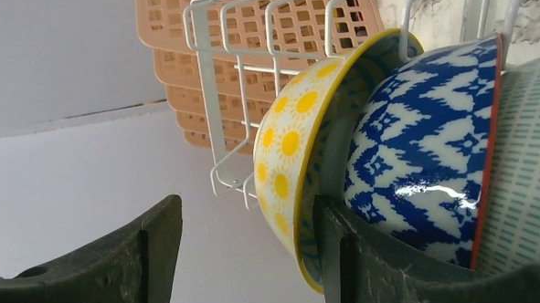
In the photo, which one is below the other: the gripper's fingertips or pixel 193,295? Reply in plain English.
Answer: In the photo, pixel 193,295 is below the gripper's fingertips.
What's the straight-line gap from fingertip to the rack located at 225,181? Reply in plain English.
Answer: Distance is 17.3 centimeters.
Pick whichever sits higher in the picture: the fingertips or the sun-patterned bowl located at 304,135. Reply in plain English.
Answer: The sun-patterned bowl located at 304,135 is higher in the picture.
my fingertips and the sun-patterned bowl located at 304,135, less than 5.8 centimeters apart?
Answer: yes
